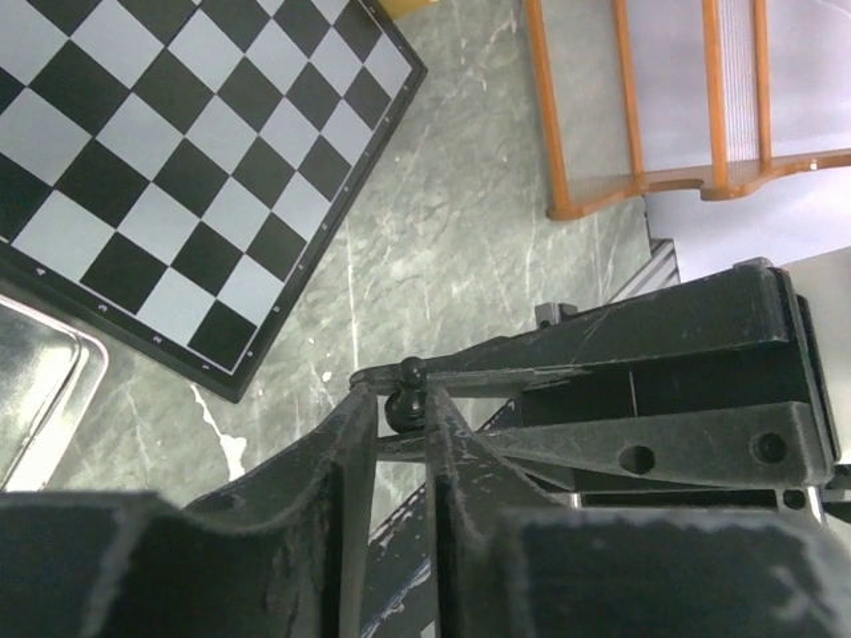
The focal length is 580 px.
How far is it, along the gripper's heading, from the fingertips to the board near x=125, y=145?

6.7 in ahead.

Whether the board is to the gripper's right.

Nope

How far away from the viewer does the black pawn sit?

Approximately 6.4 in.

